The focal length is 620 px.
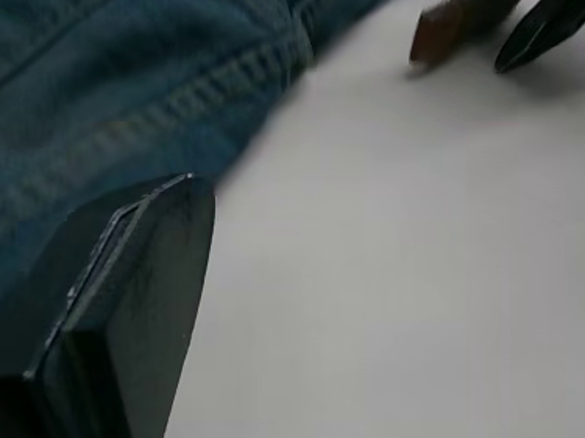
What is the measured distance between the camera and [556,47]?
0.307m

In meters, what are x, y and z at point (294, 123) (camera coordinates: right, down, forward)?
(0.001, -0.035, 0.227)

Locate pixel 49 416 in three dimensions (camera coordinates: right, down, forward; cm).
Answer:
(-2.2, 1.8, 5.9)

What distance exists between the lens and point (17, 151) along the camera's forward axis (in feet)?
0.601

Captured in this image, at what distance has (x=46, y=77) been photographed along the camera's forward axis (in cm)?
20.6

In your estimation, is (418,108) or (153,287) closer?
(153,287)

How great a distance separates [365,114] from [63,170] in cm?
11.2

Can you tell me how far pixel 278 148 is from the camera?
217 mm

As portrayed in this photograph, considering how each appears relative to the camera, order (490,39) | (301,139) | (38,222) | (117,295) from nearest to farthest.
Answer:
(117,295)
(38,222)
(301,139)
(490,39)

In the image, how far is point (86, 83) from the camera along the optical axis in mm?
207

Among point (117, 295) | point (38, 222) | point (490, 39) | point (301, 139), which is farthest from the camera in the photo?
point (490, 39)

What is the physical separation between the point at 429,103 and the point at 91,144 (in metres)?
0.134

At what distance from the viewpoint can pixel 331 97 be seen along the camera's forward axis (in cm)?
24.2

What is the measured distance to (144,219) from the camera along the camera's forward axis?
0.074 meters

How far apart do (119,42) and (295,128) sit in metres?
0.067

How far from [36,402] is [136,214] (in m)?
0.024

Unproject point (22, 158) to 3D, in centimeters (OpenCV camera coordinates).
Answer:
(-7.5, -1.7, 18.2)

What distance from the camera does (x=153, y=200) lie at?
0.256ft

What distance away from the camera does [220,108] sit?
0.696 feet

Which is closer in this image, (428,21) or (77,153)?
(77,153)

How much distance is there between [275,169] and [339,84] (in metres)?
0.059

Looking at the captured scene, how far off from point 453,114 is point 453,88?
2.0 cm
